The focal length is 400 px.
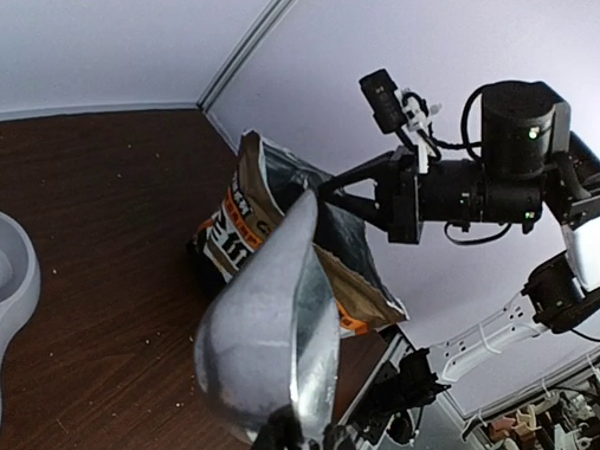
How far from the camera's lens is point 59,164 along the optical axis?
54.5 centimetres

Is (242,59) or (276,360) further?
(242,59)

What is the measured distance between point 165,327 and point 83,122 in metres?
0.406

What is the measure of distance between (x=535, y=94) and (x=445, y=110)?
48.7 cm

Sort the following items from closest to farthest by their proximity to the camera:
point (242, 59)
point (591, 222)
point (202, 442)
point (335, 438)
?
point (335, 438) → point (591, 222) → point (202, 442) → point (242, 59)

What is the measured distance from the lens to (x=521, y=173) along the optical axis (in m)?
0.282

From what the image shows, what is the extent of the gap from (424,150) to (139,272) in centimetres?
41.4

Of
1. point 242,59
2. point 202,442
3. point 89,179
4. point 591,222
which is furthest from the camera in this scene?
point 242,59

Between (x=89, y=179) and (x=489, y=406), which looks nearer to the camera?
(x=89, y=179)

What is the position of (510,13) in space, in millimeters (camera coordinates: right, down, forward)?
(393, -399, 606)

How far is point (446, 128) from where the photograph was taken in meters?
0.722

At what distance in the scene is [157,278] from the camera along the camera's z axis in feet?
1.798

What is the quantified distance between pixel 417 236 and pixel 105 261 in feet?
1.343

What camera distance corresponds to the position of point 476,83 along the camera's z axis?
674mm

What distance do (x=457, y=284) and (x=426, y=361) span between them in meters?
0.238

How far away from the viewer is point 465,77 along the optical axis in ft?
2.234

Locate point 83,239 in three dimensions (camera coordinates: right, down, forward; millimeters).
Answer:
(-302, 19, 501)

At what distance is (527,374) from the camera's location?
72.5 cm

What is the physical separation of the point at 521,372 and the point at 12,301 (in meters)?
0.906

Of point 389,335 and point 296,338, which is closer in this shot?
point 296,338

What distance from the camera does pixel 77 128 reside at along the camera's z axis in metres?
0.615

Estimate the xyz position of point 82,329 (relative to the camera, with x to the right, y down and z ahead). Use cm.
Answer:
(-26.4, 12.5, 42.3)

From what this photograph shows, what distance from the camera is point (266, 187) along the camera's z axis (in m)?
0.356
